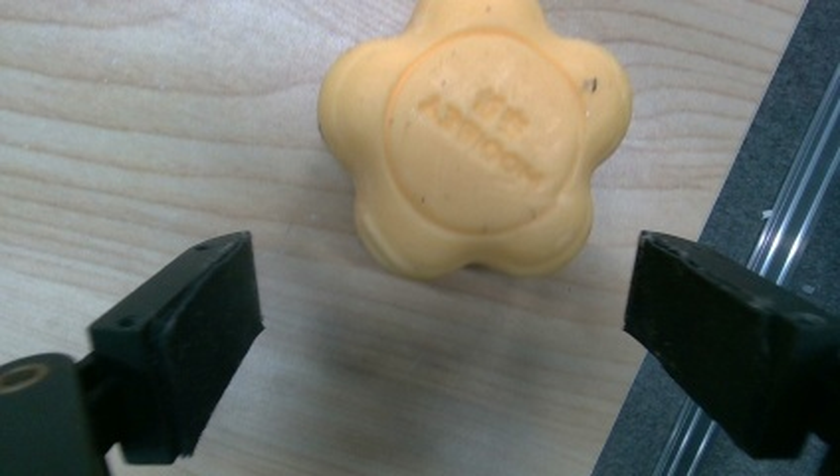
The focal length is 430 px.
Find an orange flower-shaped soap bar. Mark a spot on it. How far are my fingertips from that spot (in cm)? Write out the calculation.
Where the fingertips would meet: pixel (453, 262), depth ≈ 11.2 cm
Orange flower-shaped soap bar: pixel (474, 108), depth ≈ 8.1 cm
Ahead = object depth - fingertip depth = 8.1 - 11.2 = -3.1 cm
Right of the fingertips ≈ 0.2 cm
Down from the fingertips ≈ -3.1 cm
Distance = sqrt(ahead^2 + right^2 + down^2) = sqrt((-3.1)^2 + 0.2^2 + (-3.1)^2) = 4.4 cm
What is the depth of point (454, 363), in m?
0.12
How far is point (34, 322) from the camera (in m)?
0.12
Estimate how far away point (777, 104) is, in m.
0.77
